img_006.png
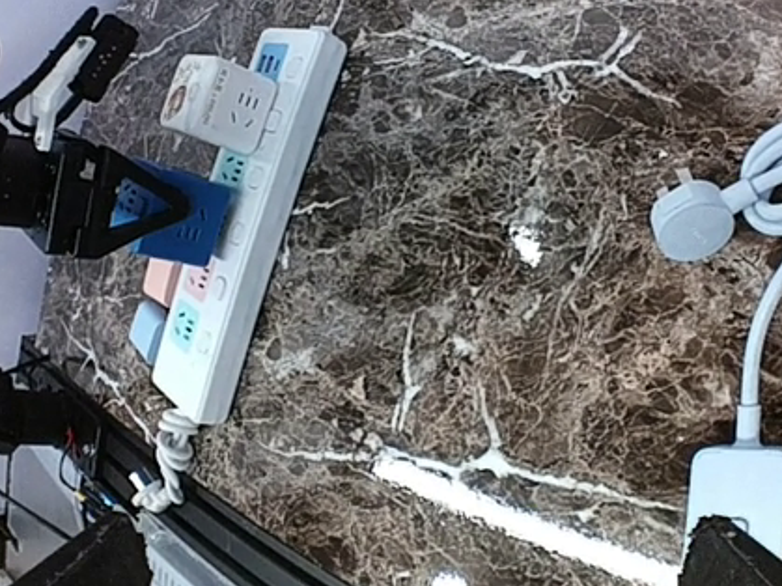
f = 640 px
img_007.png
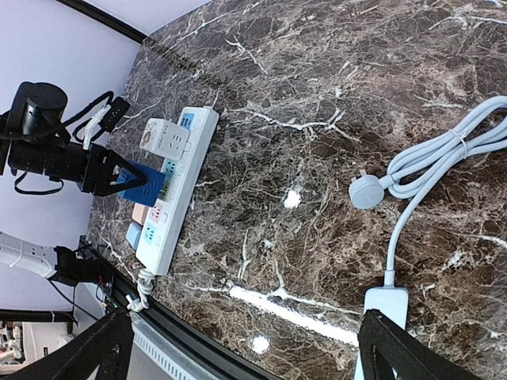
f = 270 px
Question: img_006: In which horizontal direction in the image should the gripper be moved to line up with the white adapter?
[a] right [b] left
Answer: b

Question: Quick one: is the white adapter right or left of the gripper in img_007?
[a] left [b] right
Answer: a

